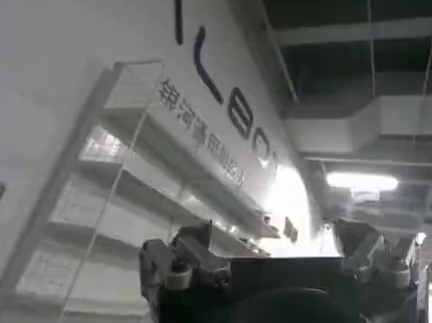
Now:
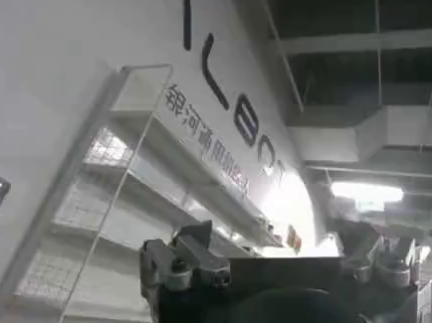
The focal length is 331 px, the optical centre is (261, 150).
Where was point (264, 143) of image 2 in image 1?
[258, 136]
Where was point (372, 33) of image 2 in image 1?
[364, 23]
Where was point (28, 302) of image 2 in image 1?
[28, 300]
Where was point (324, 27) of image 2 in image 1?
[317, 18]
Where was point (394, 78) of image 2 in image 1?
[388, 67]
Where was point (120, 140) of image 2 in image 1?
[114, 137]
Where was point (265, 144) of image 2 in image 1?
[259, 137]
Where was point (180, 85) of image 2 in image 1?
[173, 81]
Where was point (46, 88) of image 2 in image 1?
[37, 87]
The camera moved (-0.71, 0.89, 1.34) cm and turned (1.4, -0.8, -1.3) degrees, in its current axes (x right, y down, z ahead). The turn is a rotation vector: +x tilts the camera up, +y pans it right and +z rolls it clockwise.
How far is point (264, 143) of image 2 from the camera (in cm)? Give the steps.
Same point in image 1: (258, 136)
Lens distortion: small
Without the rotation = (258, 136) rotated by (-1.4, 0.8, 1.3) degrees = (263, 144)
Shift in x = 263 - 264 = -1 px, too small to triangulate
Estimated depth: about 410.7 cm
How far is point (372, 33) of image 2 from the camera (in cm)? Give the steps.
Same point in image 1: (364, 23)
Lens distortion: small
Without the rotation = (364, 23) rotated by (-1.4, 0.8, 1.3) degrees = (371, 34)
Shift in x = 371 - 372 = -1 px, too small to triangulate
Estimated depth: about 345.1 cm
